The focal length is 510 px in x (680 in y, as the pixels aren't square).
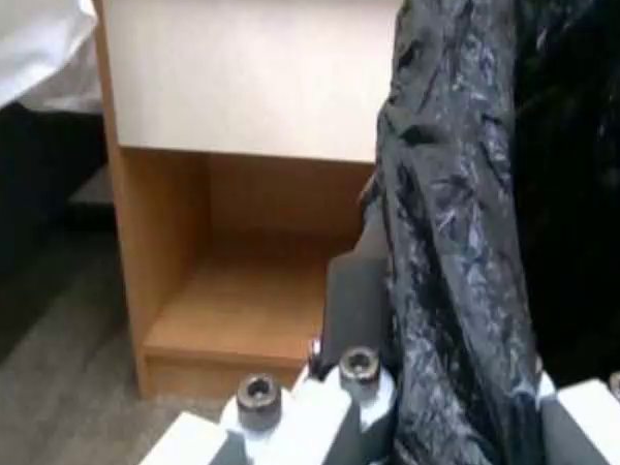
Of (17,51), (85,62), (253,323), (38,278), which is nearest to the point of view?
(17,51)

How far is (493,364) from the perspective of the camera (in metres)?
0.085

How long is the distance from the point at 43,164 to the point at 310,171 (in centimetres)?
41.7

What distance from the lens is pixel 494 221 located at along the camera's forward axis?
95 mm

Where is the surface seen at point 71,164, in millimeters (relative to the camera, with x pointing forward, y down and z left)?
(715, -68, 319)

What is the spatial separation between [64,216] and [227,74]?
69.1 cm

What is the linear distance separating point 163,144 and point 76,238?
571 mm

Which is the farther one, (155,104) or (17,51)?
(155,104)

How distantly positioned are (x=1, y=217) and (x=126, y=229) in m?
0.129

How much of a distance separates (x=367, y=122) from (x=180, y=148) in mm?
217

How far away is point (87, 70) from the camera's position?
2.091 feet

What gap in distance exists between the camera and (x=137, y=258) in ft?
2.212

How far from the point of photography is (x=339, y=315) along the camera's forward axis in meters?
0.110

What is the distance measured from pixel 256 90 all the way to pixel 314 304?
29.3 centimetres

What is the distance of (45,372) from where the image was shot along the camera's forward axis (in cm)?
77.1

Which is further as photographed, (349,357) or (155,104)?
(155,104)

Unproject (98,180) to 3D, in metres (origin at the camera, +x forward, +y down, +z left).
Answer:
(1.081, -0.080, 0.429)

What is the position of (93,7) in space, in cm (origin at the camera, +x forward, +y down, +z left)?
(51.5, -16.4, 20.9)

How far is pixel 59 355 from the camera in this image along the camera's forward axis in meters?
0.799

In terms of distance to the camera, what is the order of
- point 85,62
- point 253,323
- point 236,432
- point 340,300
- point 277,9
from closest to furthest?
point 236,432 < point 340,300 < point 277,9 < point 85,62 < point 253,323

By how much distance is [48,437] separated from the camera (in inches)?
26.62

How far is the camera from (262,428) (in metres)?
0.093

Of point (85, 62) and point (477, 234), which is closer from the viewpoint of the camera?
point (477, 234)
